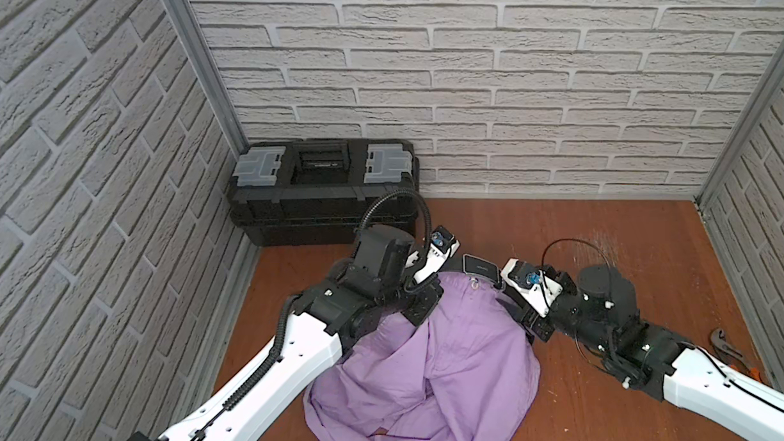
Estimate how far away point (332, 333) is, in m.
0.509
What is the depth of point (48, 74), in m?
0.609
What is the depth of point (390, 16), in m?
0.908
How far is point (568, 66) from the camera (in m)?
0.991
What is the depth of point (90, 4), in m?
0.680
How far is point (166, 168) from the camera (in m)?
0.862
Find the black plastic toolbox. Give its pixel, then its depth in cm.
(280, 193), 99.8 cm
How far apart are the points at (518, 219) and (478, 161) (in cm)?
18.2
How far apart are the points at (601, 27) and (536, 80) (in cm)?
16.5
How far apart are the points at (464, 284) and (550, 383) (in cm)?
28.1
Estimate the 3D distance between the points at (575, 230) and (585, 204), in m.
0.098
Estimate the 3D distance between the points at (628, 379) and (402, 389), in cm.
37.3
